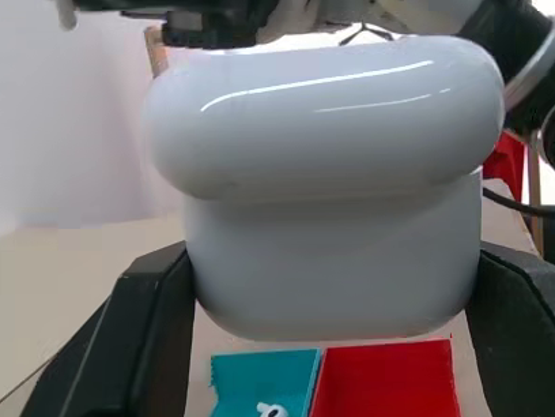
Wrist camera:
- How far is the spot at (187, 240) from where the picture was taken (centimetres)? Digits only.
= 9.1
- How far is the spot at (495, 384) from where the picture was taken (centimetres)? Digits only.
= 8.2
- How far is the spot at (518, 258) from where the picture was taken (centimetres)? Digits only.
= 8.2
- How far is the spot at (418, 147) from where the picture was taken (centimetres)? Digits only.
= 7.3
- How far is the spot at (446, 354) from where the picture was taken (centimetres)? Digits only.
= 29.3
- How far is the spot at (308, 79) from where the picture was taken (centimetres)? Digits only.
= 7.5
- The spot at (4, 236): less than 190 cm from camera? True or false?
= true
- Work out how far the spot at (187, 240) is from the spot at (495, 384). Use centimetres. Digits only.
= 5.5
